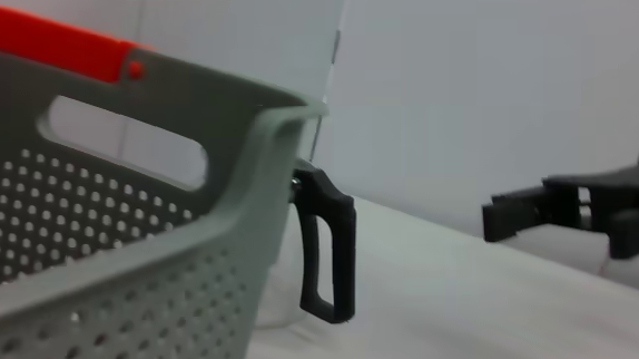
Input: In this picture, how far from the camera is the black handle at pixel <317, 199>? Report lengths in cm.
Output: 46.5 centimeters
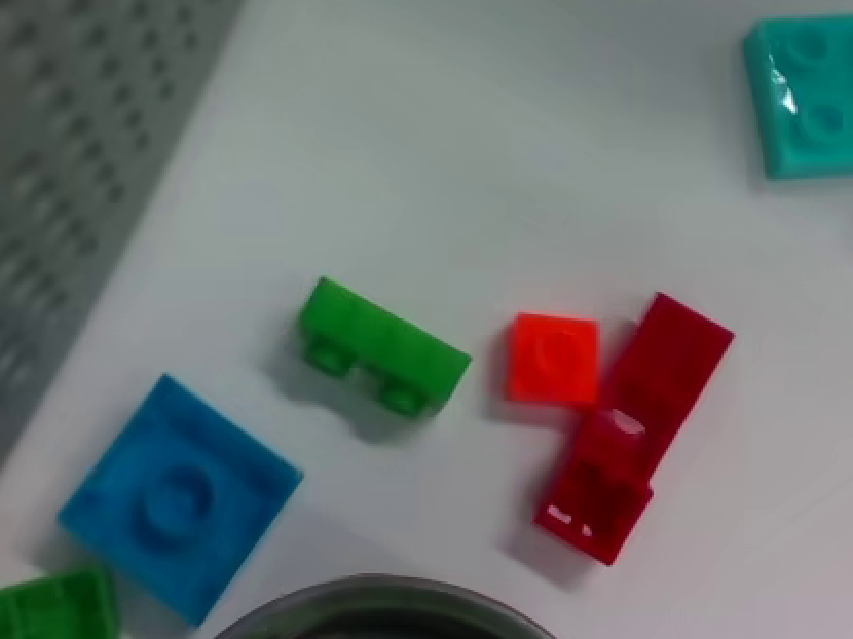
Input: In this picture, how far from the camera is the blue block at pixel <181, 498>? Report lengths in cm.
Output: 22.8 centimeters
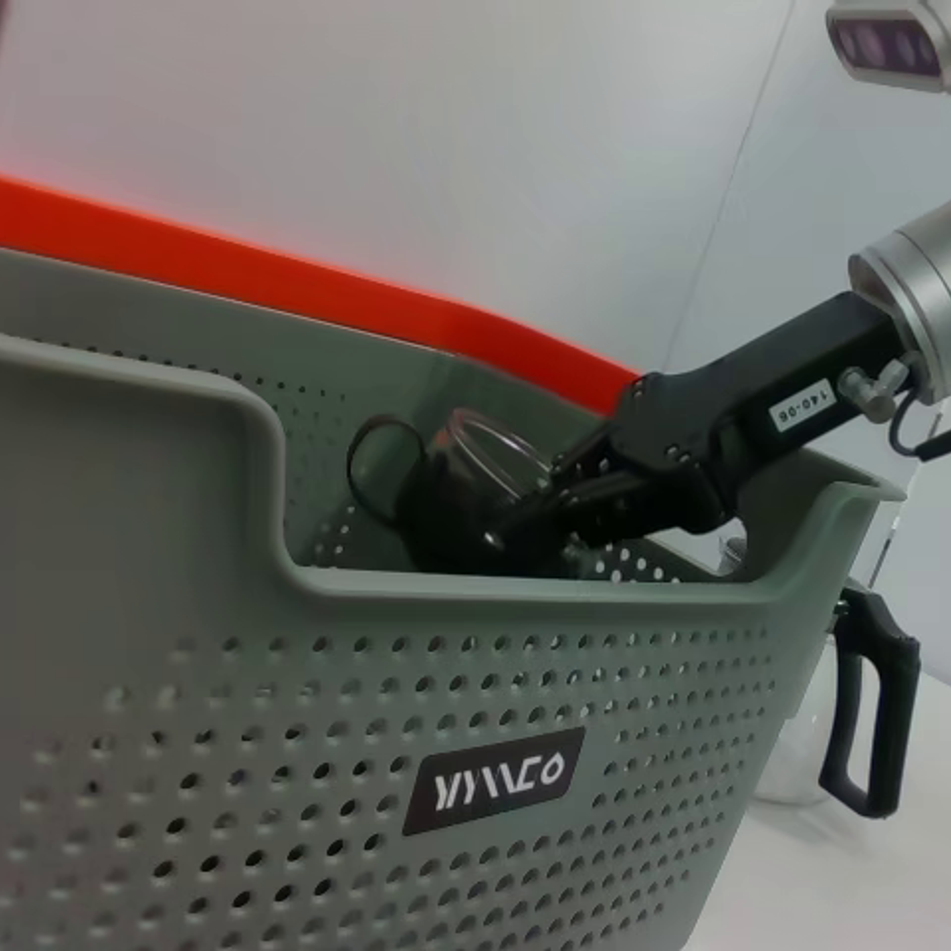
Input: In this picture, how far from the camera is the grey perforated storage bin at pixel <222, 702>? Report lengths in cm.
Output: 24.6 centimeters
